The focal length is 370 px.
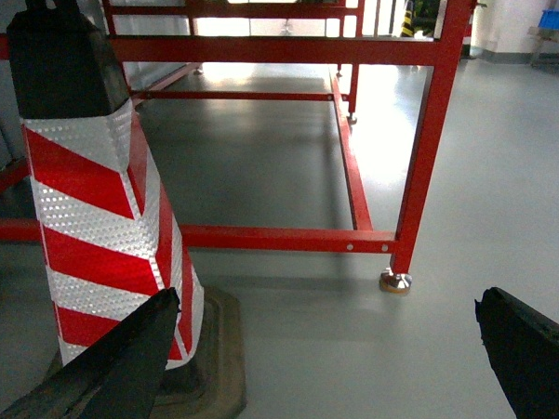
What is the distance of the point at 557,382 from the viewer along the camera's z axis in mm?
72

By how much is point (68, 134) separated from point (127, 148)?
0.068m

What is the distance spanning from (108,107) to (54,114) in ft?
0.197

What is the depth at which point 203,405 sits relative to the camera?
0.636m

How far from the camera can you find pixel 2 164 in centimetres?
134.4

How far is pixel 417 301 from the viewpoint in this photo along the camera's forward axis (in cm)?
87.4

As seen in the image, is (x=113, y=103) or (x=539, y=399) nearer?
(x=539, y=399)

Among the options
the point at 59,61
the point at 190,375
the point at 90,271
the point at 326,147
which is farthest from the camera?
the point at 326,147

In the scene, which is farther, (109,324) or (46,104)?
(109,324)

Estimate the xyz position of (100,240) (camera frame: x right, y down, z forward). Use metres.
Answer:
(-0.241, 0.042, 0.510)

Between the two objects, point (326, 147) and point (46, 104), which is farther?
point (326, 147)

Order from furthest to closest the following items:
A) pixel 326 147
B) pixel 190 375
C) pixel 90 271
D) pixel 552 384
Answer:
1. pixel 326 147
2. pixel 190 375
3. pixel 90 271
4. pixel 552 384

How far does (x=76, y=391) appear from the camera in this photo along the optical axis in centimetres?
6.3

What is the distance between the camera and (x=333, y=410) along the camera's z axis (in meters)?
0.650

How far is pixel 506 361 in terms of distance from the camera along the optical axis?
8.6cm

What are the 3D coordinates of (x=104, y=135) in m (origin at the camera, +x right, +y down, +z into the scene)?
(-0.212, -0.091, 0.460)

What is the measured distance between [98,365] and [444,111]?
2.362 ft

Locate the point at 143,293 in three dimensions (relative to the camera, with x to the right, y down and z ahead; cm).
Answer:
(-19.9, 12.3, 55.1)

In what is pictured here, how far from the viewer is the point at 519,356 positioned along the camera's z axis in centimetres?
8.2

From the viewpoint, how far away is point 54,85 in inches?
17.14

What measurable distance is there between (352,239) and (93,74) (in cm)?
60.2

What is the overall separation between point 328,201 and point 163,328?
1.215 m

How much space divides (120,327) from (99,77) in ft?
1.450
